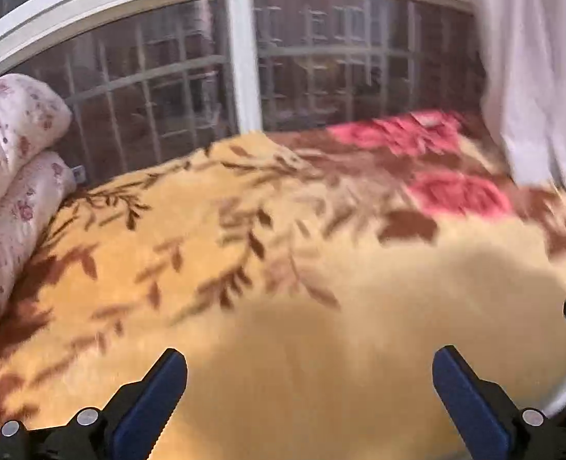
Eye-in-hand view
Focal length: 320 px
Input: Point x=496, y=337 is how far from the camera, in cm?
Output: approximately 21.4 cm
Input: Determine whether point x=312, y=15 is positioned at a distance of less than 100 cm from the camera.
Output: yes
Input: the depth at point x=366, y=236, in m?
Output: approximately 0.407 m
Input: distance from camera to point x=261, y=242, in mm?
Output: approximately 401 mm
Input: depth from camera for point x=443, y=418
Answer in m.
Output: approximately 0.171 m
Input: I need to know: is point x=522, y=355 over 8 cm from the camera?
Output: yes
